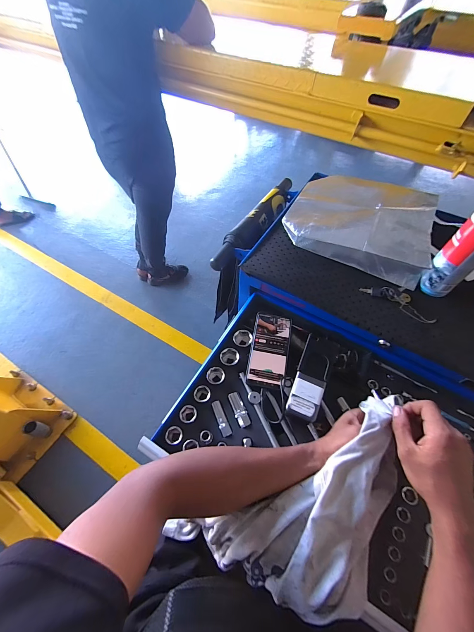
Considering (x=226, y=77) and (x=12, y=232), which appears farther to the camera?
(x=12, y=232)

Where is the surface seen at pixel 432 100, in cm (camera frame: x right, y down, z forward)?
(55.2, -60.9, 73.2)

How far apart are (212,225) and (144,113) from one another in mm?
1222

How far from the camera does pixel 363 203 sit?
642mm

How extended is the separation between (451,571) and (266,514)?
0.737 ft

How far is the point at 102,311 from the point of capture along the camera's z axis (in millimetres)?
1629

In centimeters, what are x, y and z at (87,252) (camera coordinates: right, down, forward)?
(-117.5, -49.8, 202.6)

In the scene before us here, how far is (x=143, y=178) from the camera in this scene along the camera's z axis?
1303mm

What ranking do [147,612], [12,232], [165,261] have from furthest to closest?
[12,232] > [165,261] > [147,612]

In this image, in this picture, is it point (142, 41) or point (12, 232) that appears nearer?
point (142, 41)

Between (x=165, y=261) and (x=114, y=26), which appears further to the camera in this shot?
(x=165, y=261)

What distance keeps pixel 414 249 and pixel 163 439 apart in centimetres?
63.3

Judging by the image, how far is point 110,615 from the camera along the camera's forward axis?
0.201 m

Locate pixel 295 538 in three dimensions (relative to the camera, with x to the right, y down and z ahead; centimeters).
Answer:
(8.2, 30.9, 36.0)

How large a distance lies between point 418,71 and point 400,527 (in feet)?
5.315

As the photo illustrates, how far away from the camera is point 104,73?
0.988 meters

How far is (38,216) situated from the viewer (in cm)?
224.4

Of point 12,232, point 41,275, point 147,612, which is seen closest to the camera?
point 147,612

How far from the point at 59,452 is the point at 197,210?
6.652 feet

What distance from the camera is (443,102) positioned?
0.721 metres

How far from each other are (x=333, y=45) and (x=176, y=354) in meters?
1.667

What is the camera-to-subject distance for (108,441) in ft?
4.372

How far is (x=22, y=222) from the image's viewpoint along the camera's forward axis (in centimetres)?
221.1
